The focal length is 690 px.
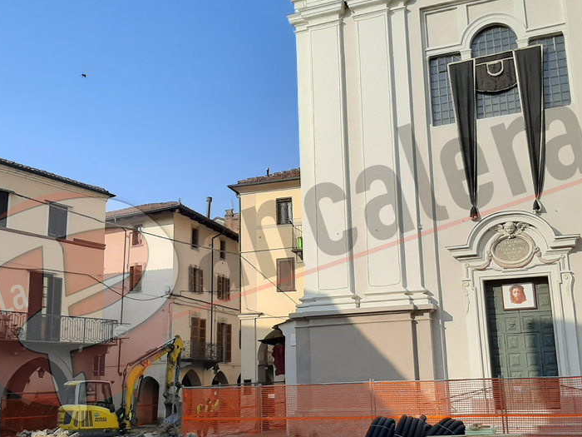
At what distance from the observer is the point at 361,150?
55.5 ft

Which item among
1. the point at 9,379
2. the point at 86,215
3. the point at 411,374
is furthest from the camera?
the point at 86,215

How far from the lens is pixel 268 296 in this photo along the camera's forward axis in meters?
29.9

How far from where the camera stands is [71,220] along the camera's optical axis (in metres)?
28.5

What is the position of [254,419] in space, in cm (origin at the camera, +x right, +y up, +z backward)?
(-78, -427, -1458)

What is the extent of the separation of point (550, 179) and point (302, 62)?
7.12 m

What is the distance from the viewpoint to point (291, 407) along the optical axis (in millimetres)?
14282

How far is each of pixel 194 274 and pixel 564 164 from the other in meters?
23.0

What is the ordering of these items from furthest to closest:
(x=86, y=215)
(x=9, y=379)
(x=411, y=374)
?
1. (x=86, y=215)
2. (x=9, y=379)
3. (x=411, y=374)

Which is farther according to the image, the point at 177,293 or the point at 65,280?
the point at 177,293

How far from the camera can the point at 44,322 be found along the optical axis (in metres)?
26.4

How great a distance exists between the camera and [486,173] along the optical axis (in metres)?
15.6

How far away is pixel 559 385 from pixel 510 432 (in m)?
1.22

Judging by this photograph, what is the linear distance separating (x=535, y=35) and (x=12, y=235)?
19.6 metres

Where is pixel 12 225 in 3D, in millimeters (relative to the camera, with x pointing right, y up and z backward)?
(-10380, -287, -26213)

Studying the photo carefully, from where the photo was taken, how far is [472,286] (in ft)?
50.0

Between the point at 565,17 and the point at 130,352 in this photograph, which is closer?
the point at 565,17

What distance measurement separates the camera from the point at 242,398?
1475 centimetres

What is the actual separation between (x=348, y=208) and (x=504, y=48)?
5331 millimetres

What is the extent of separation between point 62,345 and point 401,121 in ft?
54.7

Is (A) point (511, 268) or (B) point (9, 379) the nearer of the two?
(A) point (511, 268)

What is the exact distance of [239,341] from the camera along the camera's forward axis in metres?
38.1

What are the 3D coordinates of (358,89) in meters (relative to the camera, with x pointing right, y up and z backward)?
(1.70, 3.23, -17.25)
